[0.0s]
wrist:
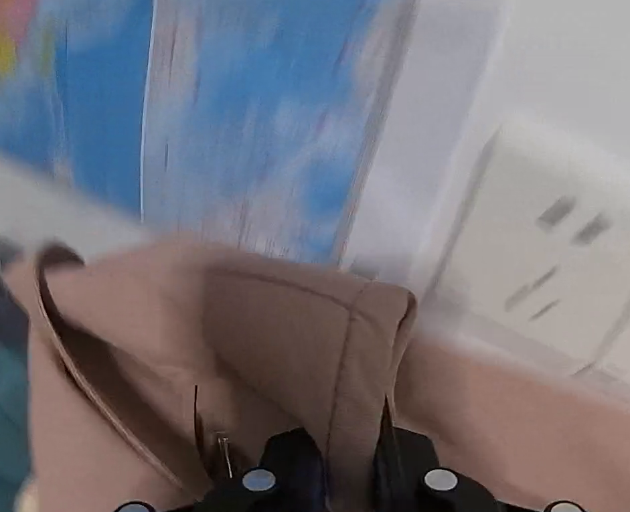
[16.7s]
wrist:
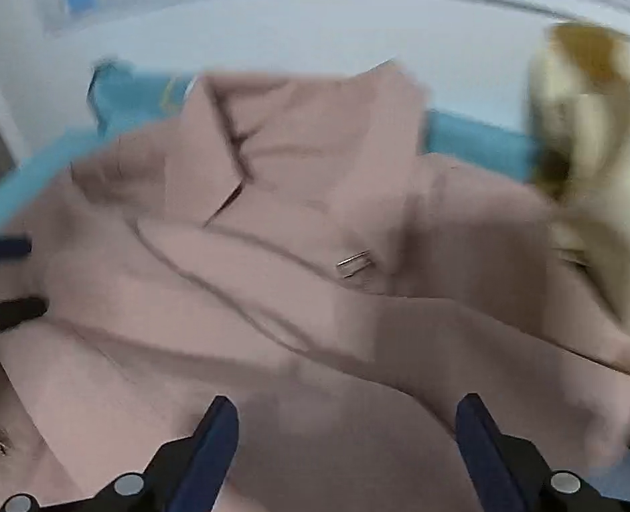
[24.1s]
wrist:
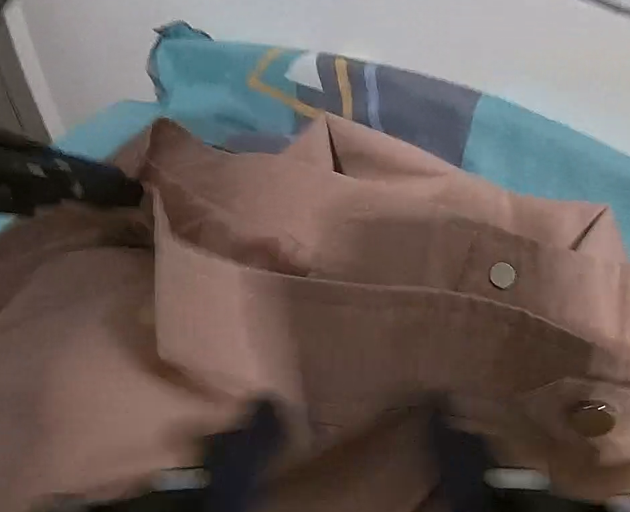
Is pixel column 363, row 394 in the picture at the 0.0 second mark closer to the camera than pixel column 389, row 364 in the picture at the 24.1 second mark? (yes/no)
yes
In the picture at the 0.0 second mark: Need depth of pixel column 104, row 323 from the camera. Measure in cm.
12.5
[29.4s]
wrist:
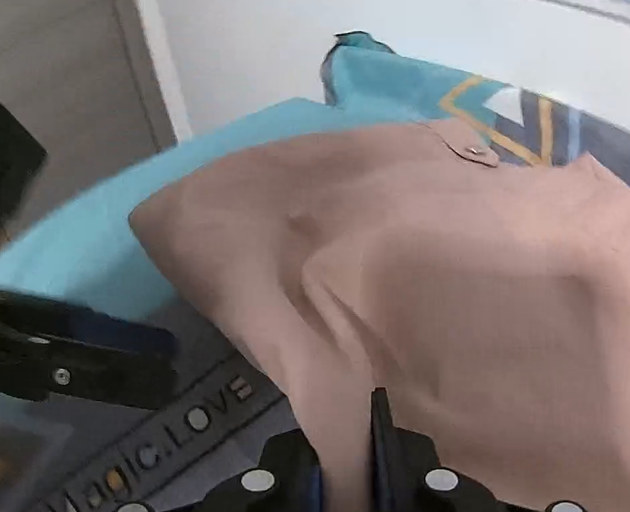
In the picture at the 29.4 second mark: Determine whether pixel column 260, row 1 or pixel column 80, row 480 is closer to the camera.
pixel column 80, row 480
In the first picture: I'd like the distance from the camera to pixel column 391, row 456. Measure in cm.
7.8
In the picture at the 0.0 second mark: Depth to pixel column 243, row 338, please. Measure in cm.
11.3
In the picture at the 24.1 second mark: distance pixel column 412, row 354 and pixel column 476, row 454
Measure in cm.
4.7
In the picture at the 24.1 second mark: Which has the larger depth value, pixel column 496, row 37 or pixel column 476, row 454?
pixel column 496, row 37
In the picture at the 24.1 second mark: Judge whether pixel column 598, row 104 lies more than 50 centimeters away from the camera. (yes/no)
no
